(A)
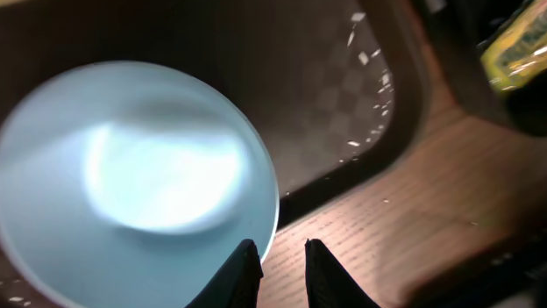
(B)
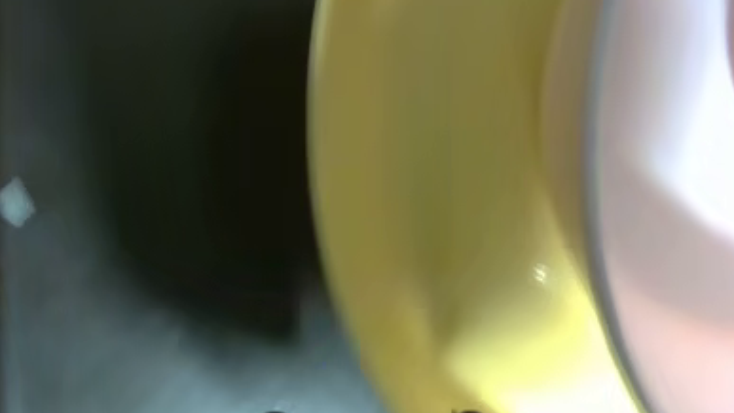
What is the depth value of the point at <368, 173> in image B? approx. 0.106 m
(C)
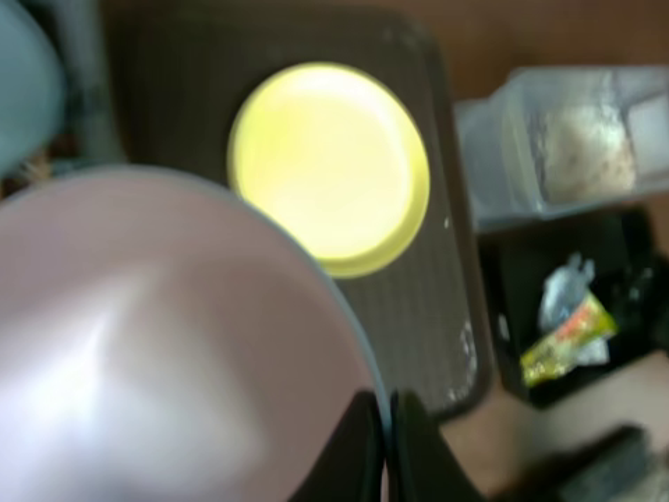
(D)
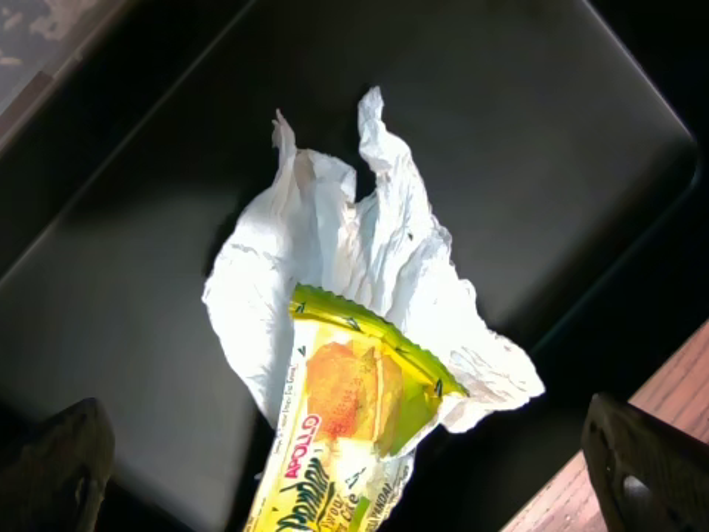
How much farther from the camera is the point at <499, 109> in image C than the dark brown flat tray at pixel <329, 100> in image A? 0.249 m
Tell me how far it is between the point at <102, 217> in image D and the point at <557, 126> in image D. approx. 0.167 m
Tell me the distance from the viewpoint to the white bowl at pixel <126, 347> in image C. approx. 0.141 m
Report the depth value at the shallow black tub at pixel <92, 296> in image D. approx. 0.164 m
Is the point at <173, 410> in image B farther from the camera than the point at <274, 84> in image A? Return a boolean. false
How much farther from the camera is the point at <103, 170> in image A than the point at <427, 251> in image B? 0.048 m
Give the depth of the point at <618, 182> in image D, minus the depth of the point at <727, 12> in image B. 0.089 m
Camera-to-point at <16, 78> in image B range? approx. 0.100 m
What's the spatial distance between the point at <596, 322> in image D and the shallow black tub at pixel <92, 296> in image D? approx. 0.187 m
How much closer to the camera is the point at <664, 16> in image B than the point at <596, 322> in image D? 0.087 m
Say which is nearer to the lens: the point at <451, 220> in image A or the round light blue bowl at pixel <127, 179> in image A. the round light blue bowl at pixel <127, 179> in image A
